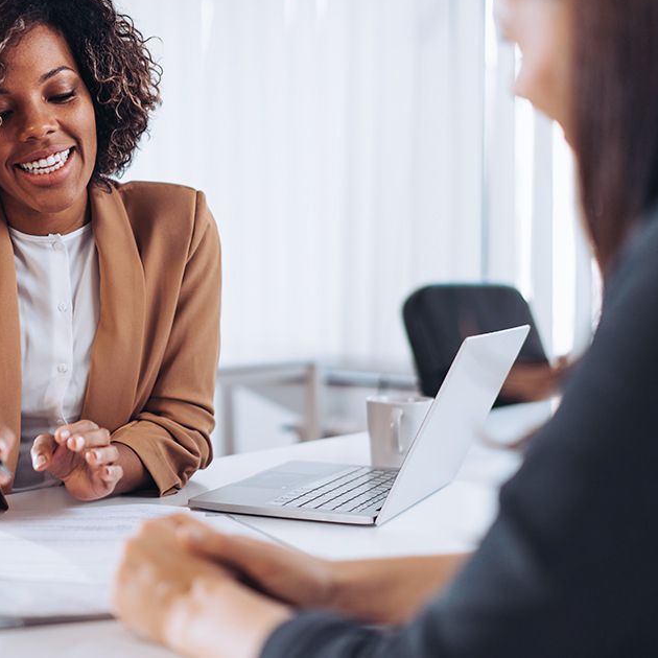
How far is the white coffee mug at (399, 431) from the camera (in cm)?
140.1
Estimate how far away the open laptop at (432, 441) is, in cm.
114.8
